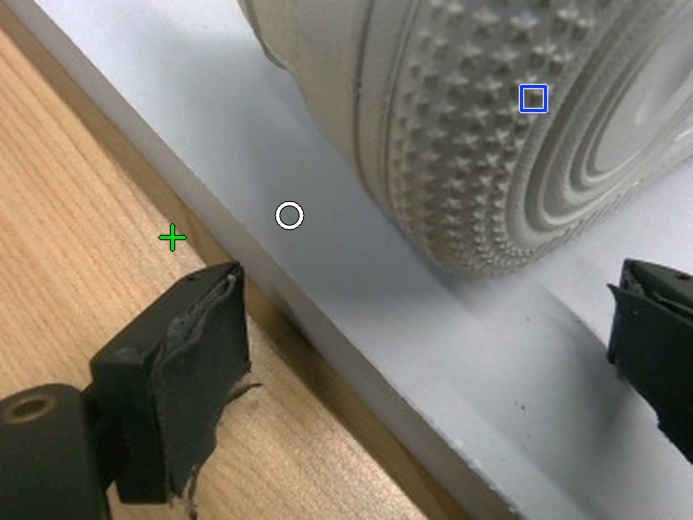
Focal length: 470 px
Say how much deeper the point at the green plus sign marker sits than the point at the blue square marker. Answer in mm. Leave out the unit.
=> 72
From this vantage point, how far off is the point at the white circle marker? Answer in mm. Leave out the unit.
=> 107
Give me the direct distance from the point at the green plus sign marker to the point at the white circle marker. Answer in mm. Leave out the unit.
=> 35
